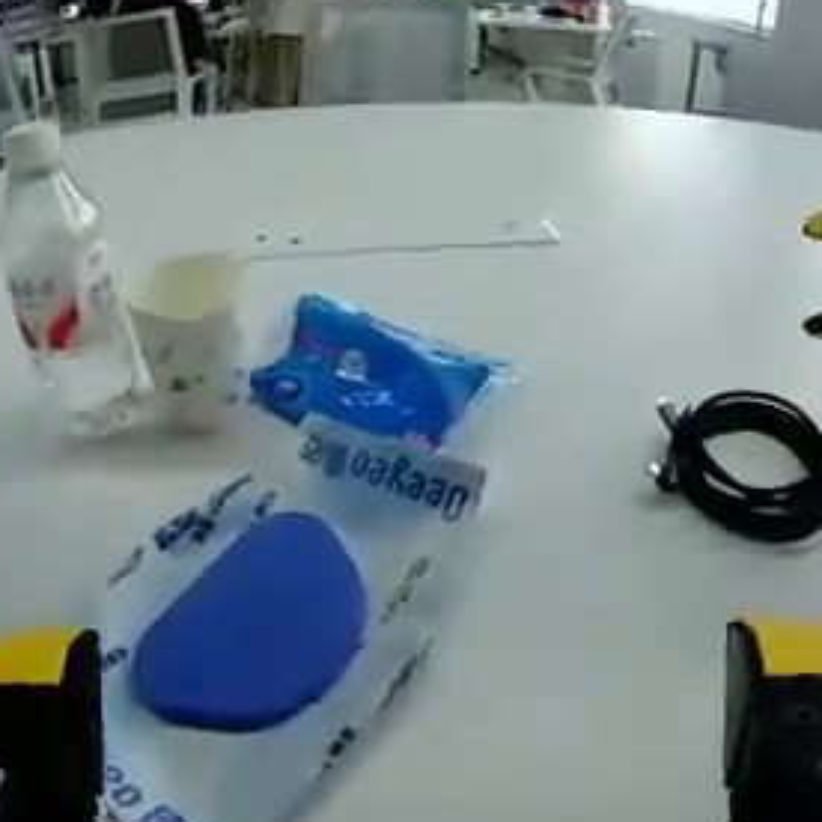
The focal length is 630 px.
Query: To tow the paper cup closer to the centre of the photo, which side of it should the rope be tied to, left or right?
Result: Right.
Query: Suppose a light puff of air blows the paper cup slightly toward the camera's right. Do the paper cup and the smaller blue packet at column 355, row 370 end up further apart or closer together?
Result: Closer together.
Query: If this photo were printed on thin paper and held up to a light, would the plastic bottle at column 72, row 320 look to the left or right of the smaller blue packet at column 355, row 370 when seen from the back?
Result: Right.
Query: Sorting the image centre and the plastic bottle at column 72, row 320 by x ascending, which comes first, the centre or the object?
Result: The object.
